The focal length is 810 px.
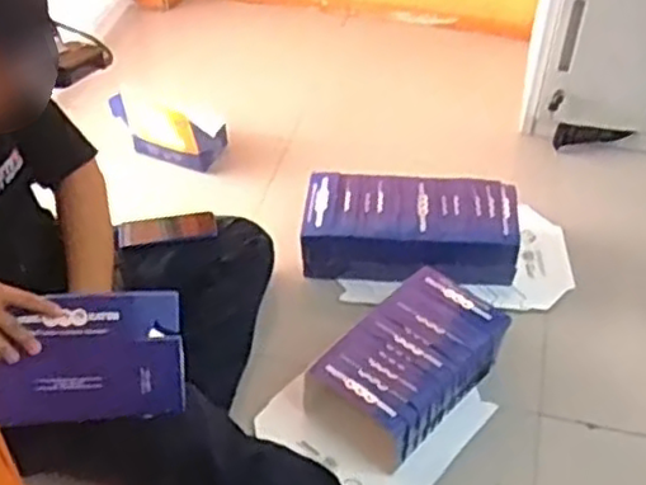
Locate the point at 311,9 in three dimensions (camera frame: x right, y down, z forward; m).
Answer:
(-0.033, -0.681, 2.380)

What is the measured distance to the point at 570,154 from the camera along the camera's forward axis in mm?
1961

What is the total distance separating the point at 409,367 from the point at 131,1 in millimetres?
1484

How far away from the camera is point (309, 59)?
242.8 centimetres

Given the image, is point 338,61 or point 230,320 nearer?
point 230,320

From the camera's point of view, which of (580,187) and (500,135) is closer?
(580,187)

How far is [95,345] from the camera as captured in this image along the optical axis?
1065 millimetres

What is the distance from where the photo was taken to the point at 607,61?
177.7cm

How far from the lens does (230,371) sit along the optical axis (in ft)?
4.517

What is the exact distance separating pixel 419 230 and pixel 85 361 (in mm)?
670

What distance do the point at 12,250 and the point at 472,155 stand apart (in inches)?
58.73

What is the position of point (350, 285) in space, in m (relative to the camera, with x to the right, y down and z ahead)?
(0.054, 0.082, 1.565)

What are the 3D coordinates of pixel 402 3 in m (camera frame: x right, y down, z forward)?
(0.231, -0.689, 2.341)

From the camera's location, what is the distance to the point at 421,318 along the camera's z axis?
1327 millimetres

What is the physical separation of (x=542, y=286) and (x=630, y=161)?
607 mm

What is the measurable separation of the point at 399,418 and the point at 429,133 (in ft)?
4.504

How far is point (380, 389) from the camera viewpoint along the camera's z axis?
1.224 metres

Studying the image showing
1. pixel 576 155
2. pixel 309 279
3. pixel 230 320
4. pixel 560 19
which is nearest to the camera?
pixel 230 320

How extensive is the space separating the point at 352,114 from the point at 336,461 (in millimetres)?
1384

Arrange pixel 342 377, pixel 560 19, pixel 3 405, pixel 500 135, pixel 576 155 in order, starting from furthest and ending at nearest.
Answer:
pixel 500 135, pixel 576 155, pixel 560 19, pixel 342 377, pixel 3 405

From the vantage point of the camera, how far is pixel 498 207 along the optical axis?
152.5 cm

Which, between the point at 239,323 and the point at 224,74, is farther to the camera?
the point at 224,74

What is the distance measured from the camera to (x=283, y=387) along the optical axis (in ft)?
4.375
